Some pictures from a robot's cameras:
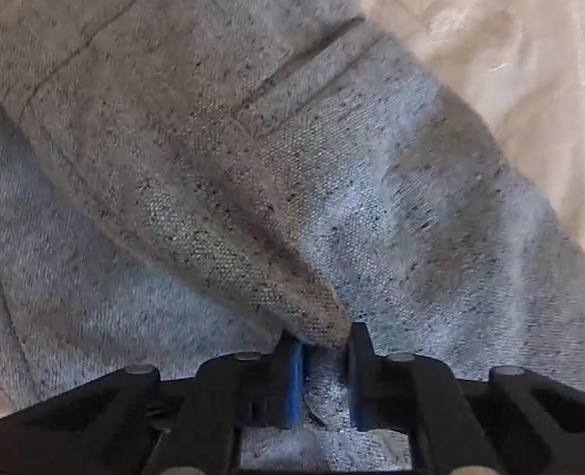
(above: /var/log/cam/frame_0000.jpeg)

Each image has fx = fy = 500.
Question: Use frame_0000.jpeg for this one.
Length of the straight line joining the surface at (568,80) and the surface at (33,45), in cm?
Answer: Around 26.3cm

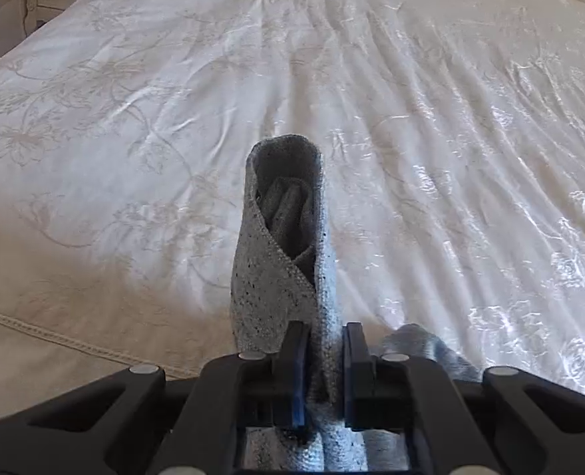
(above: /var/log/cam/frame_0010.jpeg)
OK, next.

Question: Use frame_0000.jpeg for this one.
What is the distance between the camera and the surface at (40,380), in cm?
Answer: Around 15.3cm

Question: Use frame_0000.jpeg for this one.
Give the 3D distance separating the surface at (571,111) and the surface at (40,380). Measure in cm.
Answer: Around 27.9cm

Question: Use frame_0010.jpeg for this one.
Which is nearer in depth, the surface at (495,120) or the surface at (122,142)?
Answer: The surface at (122,142)

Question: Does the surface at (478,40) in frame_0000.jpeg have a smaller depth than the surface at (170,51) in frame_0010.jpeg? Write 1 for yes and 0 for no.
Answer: 1

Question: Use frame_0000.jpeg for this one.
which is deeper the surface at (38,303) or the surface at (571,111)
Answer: The surface at (571,111)

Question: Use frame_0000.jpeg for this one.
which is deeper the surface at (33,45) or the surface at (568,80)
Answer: The surface at (568,80)

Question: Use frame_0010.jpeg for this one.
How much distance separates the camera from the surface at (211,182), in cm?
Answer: Around 47.2cm

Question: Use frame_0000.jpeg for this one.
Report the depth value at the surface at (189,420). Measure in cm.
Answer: Around 7.8cm

